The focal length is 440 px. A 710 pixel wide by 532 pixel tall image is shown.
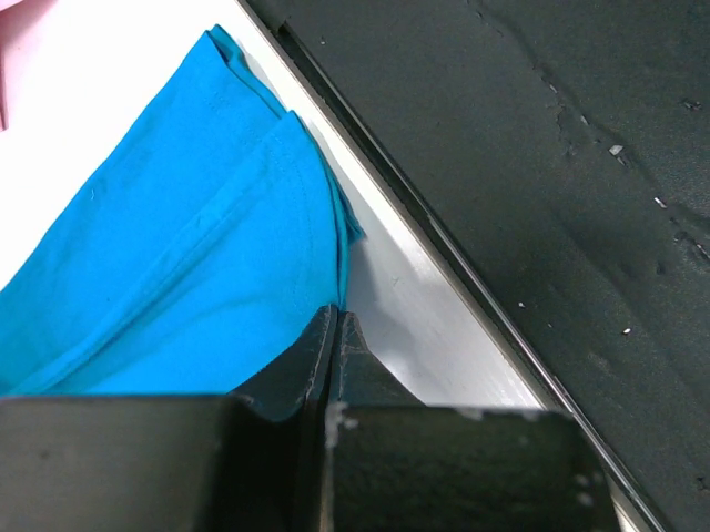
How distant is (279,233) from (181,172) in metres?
0.072

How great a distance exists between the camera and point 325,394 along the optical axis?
81 millimetres

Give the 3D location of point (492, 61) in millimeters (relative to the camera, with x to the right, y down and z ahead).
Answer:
(51, -77, 159)

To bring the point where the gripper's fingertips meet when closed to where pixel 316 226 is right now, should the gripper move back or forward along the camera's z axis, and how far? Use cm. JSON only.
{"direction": "forward", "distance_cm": 4.0}

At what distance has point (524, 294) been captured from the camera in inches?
6.27

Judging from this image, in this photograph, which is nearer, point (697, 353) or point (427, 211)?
point (697, 353)

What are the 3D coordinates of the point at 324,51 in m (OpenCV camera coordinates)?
(-0.012, -0.097, 0.191)

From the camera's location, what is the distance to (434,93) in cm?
17.0

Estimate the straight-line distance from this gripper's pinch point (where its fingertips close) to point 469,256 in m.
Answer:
0.058

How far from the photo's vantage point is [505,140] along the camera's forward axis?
6.25 inches

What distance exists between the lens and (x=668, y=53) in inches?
5.30

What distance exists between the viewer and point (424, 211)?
176 mm

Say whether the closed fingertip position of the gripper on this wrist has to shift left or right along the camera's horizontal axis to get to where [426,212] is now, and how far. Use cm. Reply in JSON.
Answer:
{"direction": "right", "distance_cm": 3.5}

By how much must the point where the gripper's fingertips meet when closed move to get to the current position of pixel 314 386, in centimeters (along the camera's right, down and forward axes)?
(-0.2, 0.5, -6.6)

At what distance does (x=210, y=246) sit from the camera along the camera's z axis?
21.8 cm

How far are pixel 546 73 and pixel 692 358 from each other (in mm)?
106

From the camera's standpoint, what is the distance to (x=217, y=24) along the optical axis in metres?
0.214

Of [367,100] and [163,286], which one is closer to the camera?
[367,100]

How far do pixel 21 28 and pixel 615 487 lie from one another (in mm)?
428

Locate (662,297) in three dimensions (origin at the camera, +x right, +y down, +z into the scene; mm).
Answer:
(100, 9, 139)

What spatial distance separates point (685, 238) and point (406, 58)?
0.118 meters

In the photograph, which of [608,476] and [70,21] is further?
[70,21]

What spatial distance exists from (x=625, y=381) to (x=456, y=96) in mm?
118

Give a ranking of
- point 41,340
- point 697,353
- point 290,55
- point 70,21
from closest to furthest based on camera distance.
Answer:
1. point 697,353
2. point 290,55
3. point 70,21
4. point 41,340

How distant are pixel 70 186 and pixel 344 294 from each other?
8.54 inches

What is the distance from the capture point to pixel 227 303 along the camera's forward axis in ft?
0.704

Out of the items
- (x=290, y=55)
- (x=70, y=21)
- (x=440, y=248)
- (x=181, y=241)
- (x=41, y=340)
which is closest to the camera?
(x=440, y=248)
